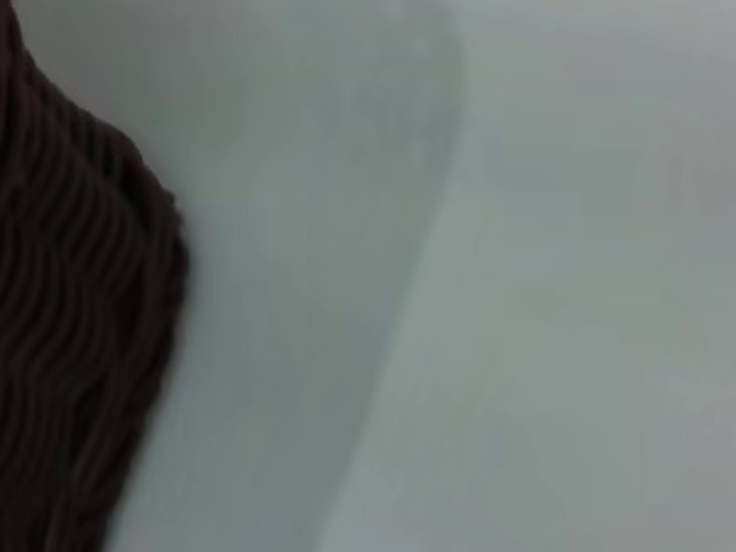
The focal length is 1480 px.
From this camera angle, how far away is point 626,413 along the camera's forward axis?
350 mm

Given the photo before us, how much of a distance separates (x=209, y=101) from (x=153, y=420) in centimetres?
9.3

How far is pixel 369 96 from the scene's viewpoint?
1.329ft

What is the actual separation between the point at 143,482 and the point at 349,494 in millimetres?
60

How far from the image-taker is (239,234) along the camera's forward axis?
16.09 inches

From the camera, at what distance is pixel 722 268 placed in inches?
13.83

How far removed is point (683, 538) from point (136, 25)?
0.223m

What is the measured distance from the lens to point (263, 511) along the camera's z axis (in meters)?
0.379

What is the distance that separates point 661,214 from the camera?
36.1cm

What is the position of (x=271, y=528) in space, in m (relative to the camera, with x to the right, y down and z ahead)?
(-0.025, 0.065, 0.377)

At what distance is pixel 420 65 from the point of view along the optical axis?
401mm

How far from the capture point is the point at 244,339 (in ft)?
1.304

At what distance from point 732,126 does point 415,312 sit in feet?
0.296

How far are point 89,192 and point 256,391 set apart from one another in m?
0.078

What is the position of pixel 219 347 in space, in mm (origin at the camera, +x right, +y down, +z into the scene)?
(-40, 19, 399)

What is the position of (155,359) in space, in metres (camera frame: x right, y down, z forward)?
(-0.056, 0.022, 0.388)

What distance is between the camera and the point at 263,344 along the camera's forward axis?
0.395 m

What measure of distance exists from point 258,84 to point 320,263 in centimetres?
6.0
